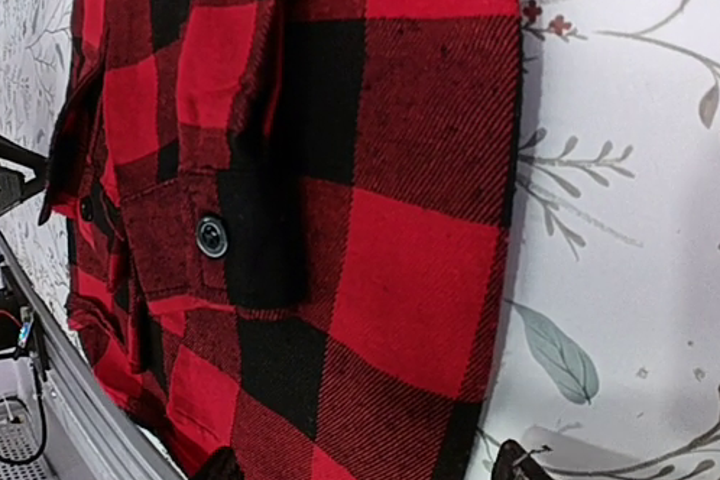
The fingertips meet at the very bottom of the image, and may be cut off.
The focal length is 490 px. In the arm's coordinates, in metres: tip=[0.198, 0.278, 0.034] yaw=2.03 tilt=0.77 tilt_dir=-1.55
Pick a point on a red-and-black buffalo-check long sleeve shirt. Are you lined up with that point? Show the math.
Red-and-black buffalo-check long sleeve shirt: pixel (281, 181)
Going straight down, the gripper lands at: (419, 429)
Error right in the picture ≈ -0.040 m
Error up in the picture ≈ 0.057 m
Picture right, in the arm's axes = (cos(yaw), sin(yaw)) = (cos(2.03), sin(2.03)) = (-0.443, 0.896)
Picture up, in the arm's axes = (-sin(yaw), cos(yaw)) = (-0.896, -0.443)
Move = error right × picture right + error up × picture up = -0.040 × (-0.443, 0.896) + 0.057 × (-0.896, -0.443) = (-0.033, -0.061) m
New position = tip + move = (0.198, 0.278) + (-0.033, -0.061) = (0.165, 0.217) m
Length of the move = √((-0.033)² + (-0.061)²) = 0.069 m
Lined up (within 0.02 m)? 0.069 ≥ 0.02, so no
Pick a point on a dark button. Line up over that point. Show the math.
Dark button: pixel (210, 232)
Going straight down, the gripper lands at: (419, 429)
Error right in the picture ≈ -0.060 m
Error up in the picture ≈ 0.043 m
Picture right, in the arm's axes = (cos(yaw), sin(yaw)) = (cos(2.03), sin(2.03)) = (-0.443, 0.896)
Picture up, in the arm's axes = (-sin(yaw), cos(yaw)) = (-0.896, -0.443)
Move = error right × picture right + error up × picture up = -0.060 × (-0.443, 0.896) + 0.043 × (-0.896, -0.443) = (-0.012, -0.073) m
New position = tip + move = (0.198, 0.278) + (-0.012, -0.073) = (0.186, 0.205) m
Length of the move = √((-0.012)² + (-0.073)²) = 0.074 m
Lined up before moving (within 0.02 m)? 0.074 ≥ 0.02, so no
